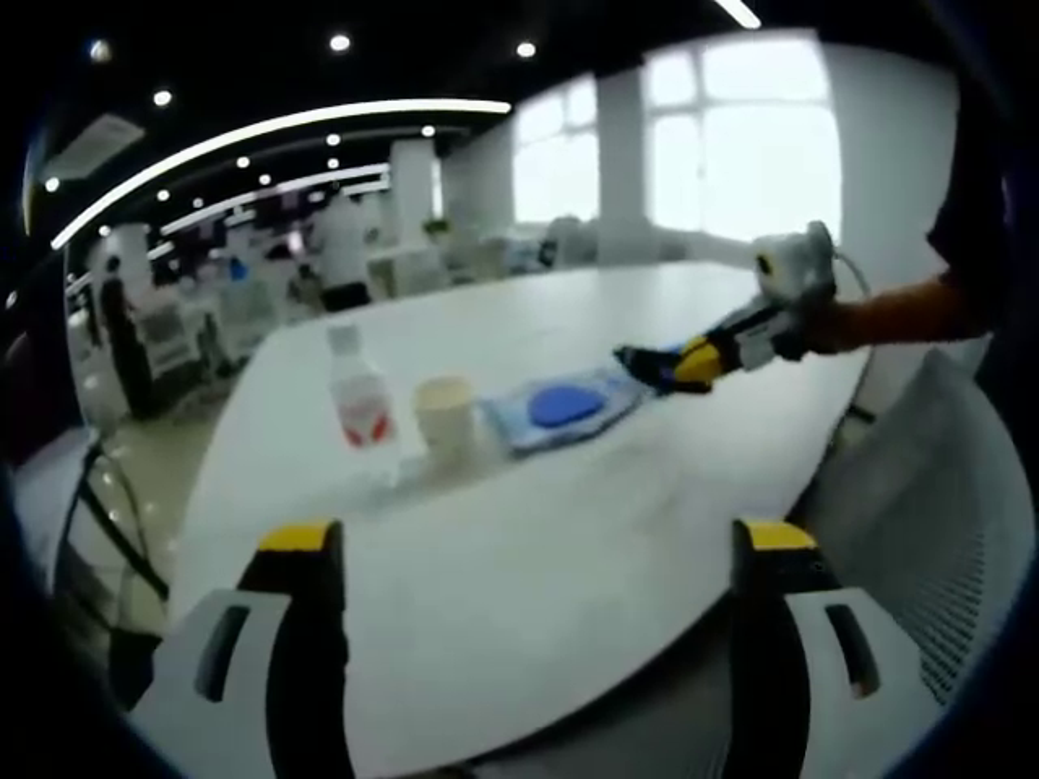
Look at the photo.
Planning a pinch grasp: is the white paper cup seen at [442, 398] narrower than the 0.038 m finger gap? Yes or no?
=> No
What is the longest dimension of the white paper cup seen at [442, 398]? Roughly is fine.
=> 0.1 m
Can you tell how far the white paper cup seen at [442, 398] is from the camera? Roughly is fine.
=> 0.4 m
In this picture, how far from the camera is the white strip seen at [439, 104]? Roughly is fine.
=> 3.4 m
